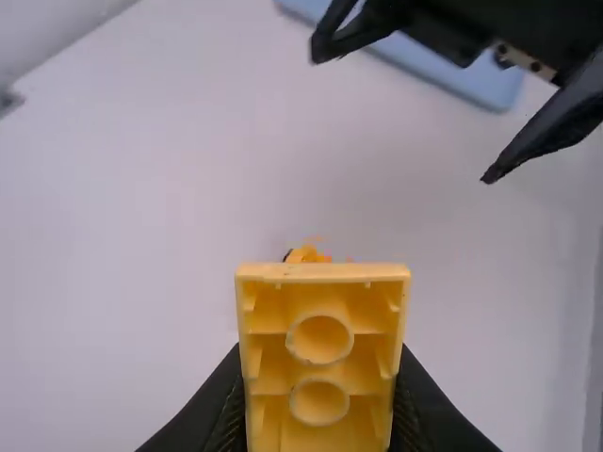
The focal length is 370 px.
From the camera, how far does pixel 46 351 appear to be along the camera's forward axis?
0.283m

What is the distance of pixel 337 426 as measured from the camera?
0.074 m

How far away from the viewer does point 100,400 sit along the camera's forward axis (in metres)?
0.273

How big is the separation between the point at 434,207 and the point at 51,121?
0.423 meters

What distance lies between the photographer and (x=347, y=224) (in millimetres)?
380

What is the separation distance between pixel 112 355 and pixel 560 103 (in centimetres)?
32.8

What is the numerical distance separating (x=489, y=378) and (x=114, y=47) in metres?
0.554

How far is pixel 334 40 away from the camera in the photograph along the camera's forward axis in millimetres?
173

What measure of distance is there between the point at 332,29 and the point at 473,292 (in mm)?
297

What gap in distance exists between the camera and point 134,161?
377 millimetres

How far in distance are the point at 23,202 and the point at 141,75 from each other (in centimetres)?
19.8

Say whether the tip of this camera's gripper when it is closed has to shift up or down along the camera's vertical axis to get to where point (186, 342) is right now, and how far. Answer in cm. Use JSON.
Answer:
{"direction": "down", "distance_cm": 5.8}

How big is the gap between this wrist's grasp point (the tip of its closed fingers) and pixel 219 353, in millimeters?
230

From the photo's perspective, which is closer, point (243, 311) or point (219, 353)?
point (243, 311)

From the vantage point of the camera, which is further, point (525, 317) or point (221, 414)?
point (525, 317)

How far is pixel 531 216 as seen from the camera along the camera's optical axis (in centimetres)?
42.7

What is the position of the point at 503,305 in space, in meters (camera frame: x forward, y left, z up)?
(0.365, -0.194, -0.076)

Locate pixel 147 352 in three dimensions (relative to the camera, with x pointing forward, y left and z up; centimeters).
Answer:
(29.3, 13.0, -9.9)

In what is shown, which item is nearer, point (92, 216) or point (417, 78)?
point (92, 216)

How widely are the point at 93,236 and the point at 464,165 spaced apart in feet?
1.351

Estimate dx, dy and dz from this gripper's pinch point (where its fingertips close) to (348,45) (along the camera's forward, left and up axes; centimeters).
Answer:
(8.9, -1.9, 12.7)

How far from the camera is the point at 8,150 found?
0.361 m

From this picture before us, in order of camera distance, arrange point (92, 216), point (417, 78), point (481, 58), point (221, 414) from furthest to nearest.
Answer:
point (481, 58), point (417, 78), point (92, 216), point (221, 414)

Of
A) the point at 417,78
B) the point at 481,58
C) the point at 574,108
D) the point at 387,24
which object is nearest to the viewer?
the point at 574,108

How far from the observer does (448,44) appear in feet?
0.646

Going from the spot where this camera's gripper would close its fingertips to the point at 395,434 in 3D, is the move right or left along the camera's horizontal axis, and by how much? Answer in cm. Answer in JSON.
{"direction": "right", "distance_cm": 1.8}

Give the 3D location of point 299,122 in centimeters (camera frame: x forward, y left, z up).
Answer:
(43.7, 1.3, 12.7)
